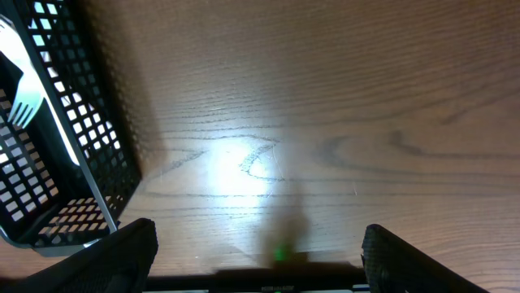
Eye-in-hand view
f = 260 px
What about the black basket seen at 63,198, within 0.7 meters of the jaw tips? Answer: Yes
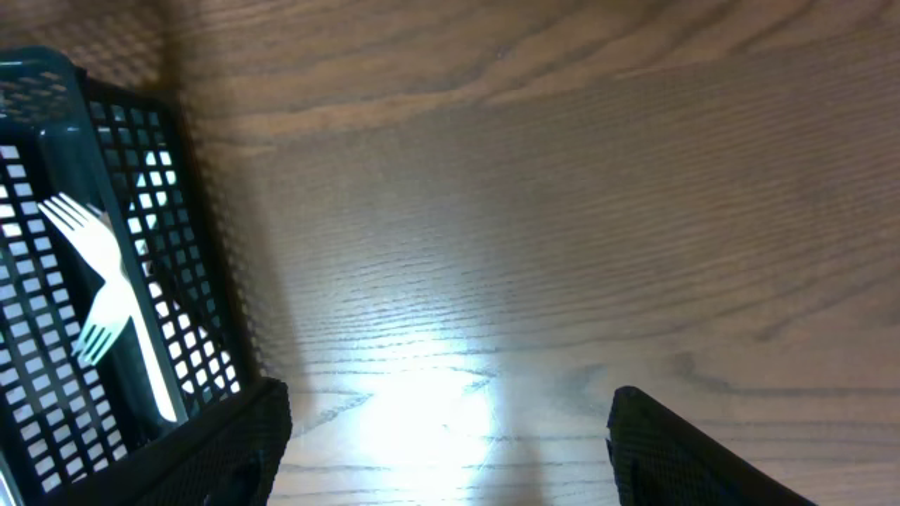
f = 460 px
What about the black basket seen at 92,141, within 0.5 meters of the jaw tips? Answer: Yes
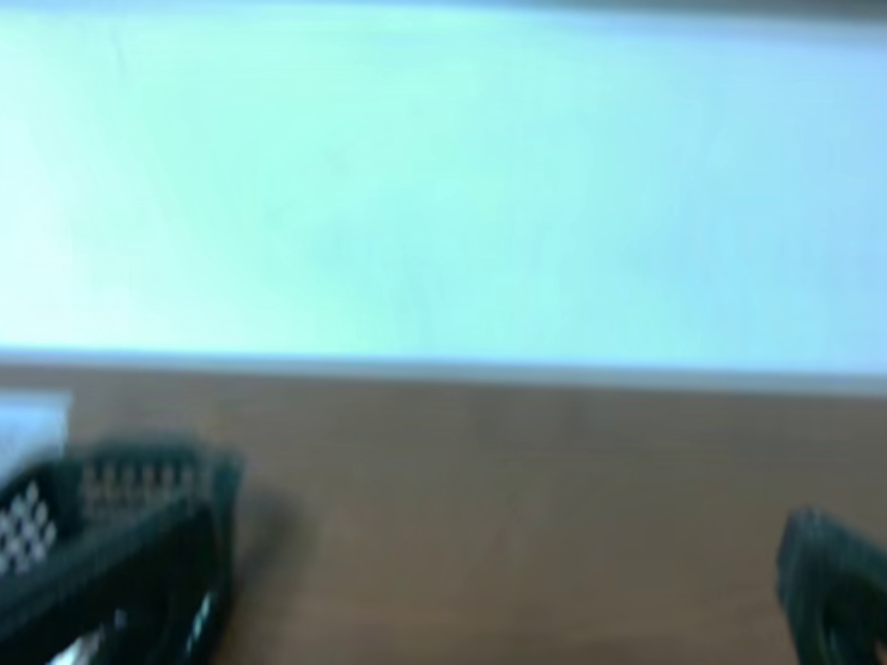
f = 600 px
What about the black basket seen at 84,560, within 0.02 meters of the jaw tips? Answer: No
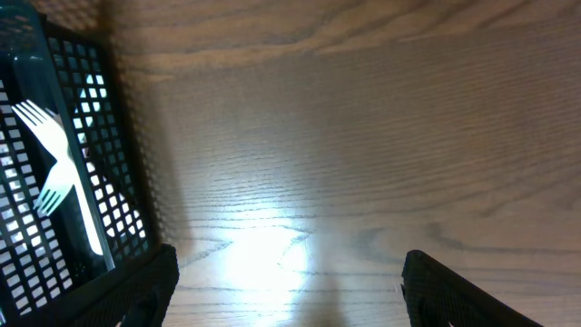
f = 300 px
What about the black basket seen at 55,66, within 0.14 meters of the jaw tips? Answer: No
